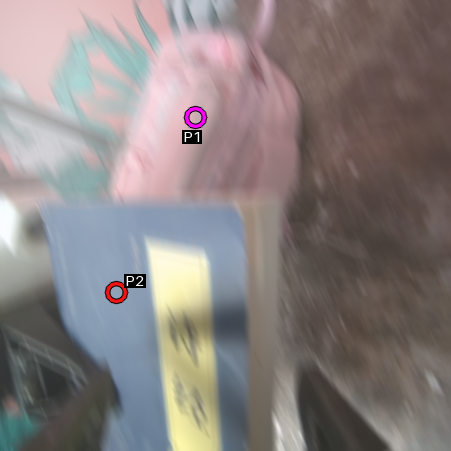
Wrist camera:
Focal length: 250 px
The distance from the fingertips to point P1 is 22 centimeters.
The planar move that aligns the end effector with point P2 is 4 centimeters left and 2 centimeters up.
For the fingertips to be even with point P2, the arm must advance 3 centimeters.
